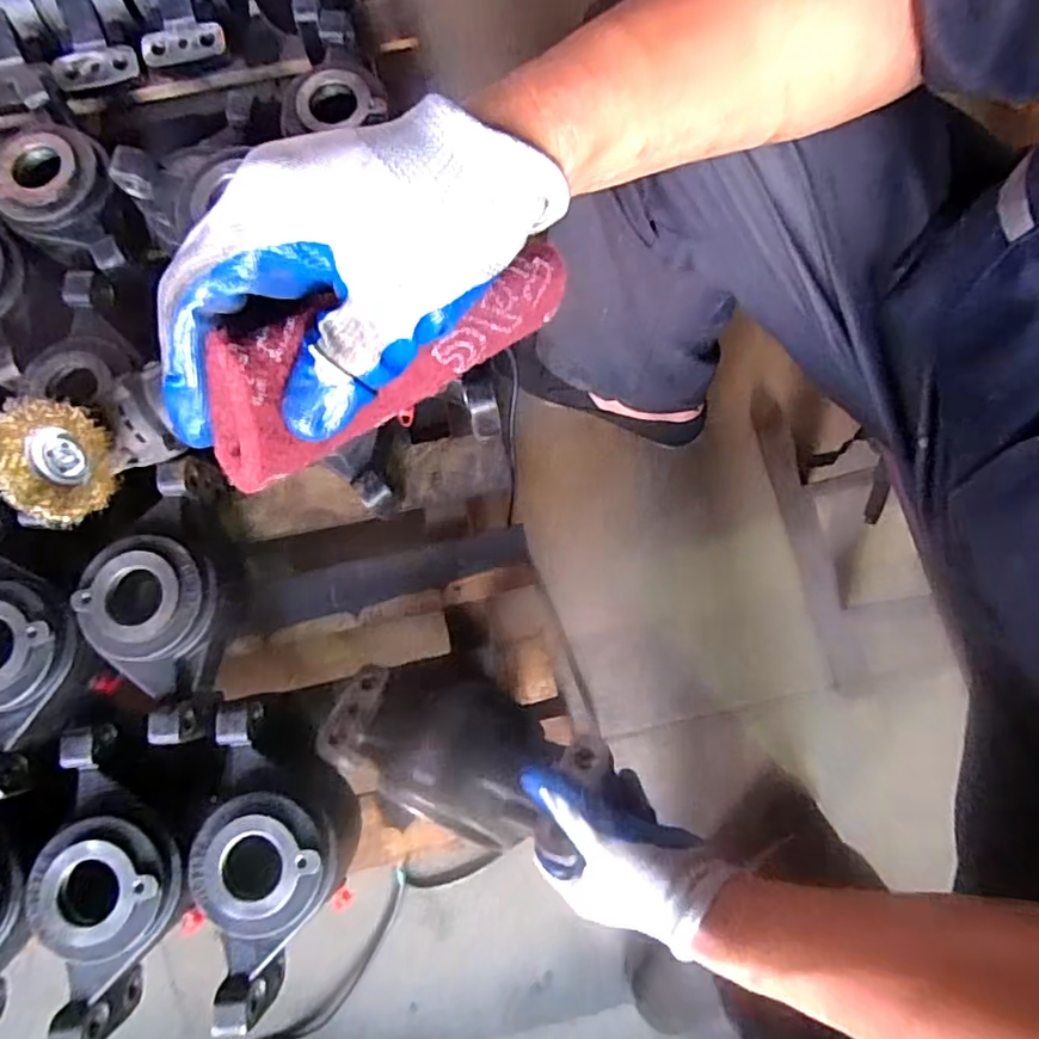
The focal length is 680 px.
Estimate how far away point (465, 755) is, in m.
0.487
